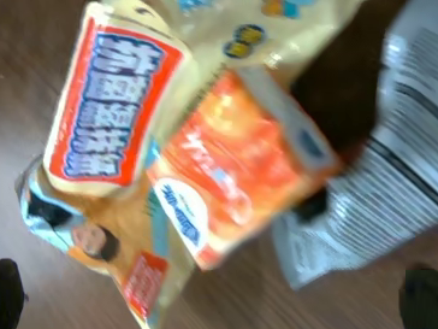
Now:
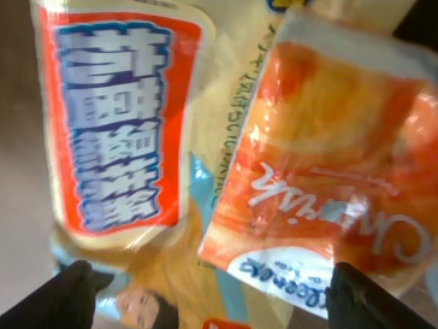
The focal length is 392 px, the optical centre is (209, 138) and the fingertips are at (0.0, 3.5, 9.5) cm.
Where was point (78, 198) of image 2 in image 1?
[68, 147]
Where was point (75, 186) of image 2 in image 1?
[69, 137]
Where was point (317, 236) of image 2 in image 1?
[205, 187]
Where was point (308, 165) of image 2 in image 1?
[216, 138]
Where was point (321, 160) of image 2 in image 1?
[222, 140]
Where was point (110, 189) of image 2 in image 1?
[91, 146]
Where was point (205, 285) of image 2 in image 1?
[142, 226]
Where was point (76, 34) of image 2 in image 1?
[108, 39]
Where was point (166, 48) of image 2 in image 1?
[158, 61]
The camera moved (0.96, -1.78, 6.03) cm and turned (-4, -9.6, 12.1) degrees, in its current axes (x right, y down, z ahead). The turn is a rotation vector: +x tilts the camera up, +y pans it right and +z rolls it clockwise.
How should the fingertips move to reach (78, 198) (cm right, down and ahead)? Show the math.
Match in image 1: (68, 147)
Lens distortion: small
Without the rotation = (68, 147) rotated by (4, 9.6, -12.1) degrees = (140, 141)
Shift in x = 140 − 78 = 62 px
Pixels from centre = 140 − 209 = -69 px
Depth = (focal length × move right − pixels from centre × move ahead) ÷ shift = (392 × 0.96 − (-69) × 6.03) ÷ 62 = (376.32 − (-416.07)) ÷ 62 = 792.39 ÷ 62 = 12.8 cm
Right of the camera = (x − centre x) × depth ÷ focal length = (78 − 209) × 12.8 ÷ 392 = -4.3 cm
Down from the camera = (y − centre y) × depth ÷ focal length = (198 − 138) × 12.8 ÷ 392 = 2.0 cm
From the fingertips = (right, down, depth) − fingertips = (-4.3, 2.0, 12.8) − (0.0, 3.5, 9.5) = (-4.3, -1.5, 3.3) cm
Would the fingertips close on that exact spot? no
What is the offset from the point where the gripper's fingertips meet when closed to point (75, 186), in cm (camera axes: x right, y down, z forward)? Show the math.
Match in image 1: (69, 137)
Lens distortion: small
Without the rotation = (69, 137) rotated by (4, 9.6, -12.1) degrees = (139, 132)
Shift in x = 139 − 75 = 64 px
Pixels from centre = 139 − 209 = -70 px
Depth = (focal length × move right − pixels from centre × move ahead) ÷ shift = (392 × 0.96 − (-70) × 6.03) ÷ 64 = (376.32 − (-422.1)) ÷ 64 = 798.42 ÷ 64 = 12.5 cm
Right of the camera = (x − centre x) × depth ÷ focal length = (75 − 209) × 12.5 ÷ 392 = -4.3 cm
Down from the camera = (y − centre y) × depth ÷ focal length = (186 − 138) × 12.5 ÷ 392 = 1.5 cm
From the fingertips = (right, down, depth) − fingertips = (-4.3, 1.5, 12.5) − (0.0, 3.5, 9.5) = (-4.3, -2.0, 3.0) cm
Would the fingertips close on that exact spot? no
